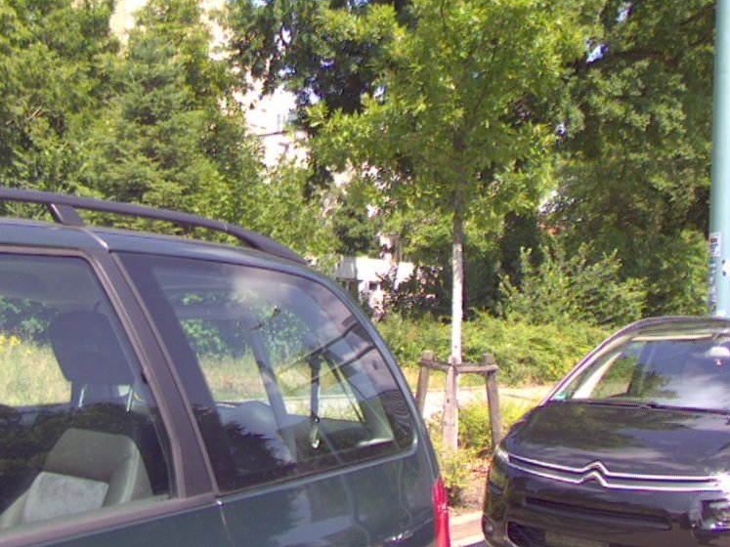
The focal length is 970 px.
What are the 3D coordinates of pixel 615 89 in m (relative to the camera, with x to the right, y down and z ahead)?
(5.70, -4.19, 25.68)

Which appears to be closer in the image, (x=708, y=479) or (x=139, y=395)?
(x=139, y=395)

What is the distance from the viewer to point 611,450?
5.58 metres

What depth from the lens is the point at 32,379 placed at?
208 cm

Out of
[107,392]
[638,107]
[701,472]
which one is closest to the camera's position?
[107,392]

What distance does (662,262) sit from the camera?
29.4 m

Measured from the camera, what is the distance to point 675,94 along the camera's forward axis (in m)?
25.8

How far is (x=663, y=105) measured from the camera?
987 inches

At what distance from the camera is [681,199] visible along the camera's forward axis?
38.3 metres

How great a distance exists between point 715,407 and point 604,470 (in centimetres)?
95

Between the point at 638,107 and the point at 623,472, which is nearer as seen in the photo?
the point at 623,472

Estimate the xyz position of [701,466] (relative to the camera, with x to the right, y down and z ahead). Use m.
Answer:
(1.62, 0.94, 5.38)

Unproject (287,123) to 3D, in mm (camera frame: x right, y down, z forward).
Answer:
(-747, -1342, 9221)

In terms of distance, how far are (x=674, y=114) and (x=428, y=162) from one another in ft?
57.7

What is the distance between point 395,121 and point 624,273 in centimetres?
2111

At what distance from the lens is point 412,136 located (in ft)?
29.6

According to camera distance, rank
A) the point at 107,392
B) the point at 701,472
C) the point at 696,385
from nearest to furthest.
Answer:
the point at 107,392
the point at 701,472
the point at 696,385

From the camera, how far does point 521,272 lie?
27.7 m

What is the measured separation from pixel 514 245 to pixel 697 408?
22053 millimetres

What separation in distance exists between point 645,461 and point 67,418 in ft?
10.7

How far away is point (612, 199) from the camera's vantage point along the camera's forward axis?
134 ft

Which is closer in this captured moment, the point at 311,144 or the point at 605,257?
the point at 311,144

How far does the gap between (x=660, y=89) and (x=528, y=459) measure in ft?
70.6
